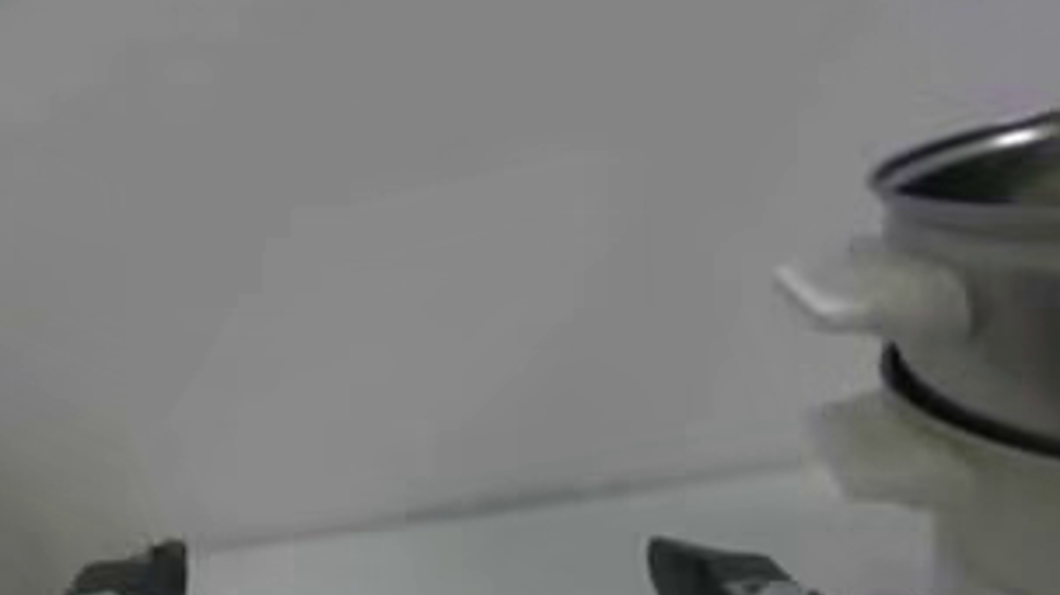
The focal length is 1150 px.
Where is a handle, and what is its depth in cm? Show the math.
Pixel: (876, 292)
Edges: (781, 290), (963, 290)
Size in the image = 963 - 781 = 182 px
Real size ≈ 5.8 cm
Depth = focal length · real size / size in the image = 1150 · 5.8 / 182 = 36.6 cm
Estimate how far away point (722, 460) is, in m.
0.748
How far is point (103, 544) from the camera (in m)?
0.807
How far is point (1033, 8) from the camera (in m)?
0.671
